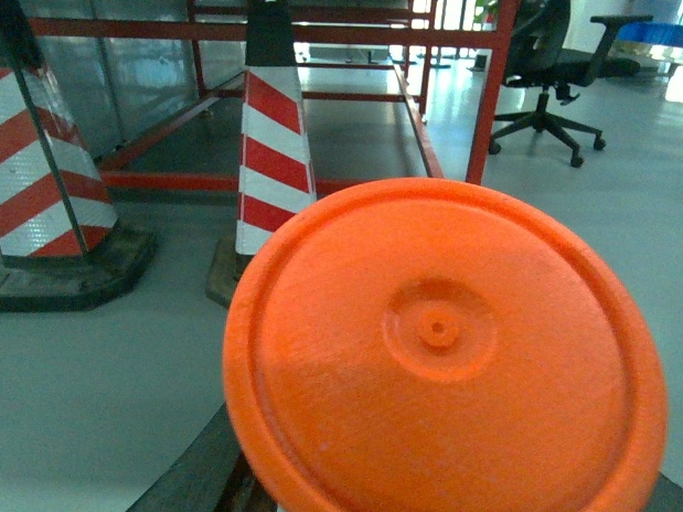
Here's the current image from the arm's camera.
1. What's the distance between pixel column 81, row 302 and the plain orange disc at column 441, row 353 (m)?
1.131 m
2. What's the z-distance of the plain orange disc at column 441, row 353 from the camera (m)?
0.065 m
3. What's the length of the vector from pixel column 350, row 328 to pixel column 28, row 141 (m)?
1.113 m
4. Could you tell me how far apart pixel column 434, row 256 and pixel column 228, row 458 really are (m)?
0.044 m
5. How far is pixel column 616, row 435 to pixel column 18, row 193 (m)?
1.186 m
